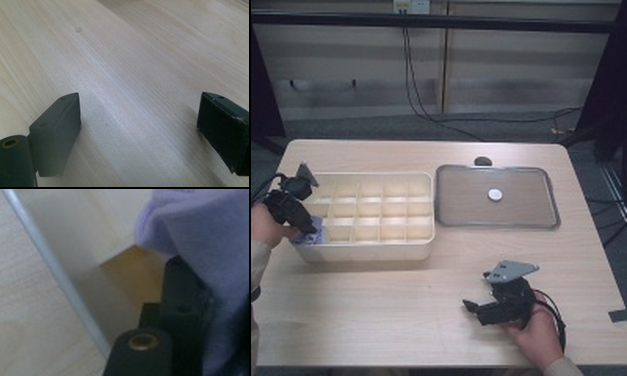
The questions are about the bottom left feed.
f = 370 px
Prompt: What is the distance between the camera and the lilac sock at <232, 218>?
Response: 81 mm

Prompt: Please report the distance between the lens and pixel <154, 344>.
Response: 71 mm

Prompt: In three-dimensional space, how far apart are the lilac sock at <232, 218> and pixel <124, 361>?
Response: 40 mm

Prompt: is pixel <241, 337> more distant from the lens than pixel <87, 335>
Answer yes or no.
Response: no

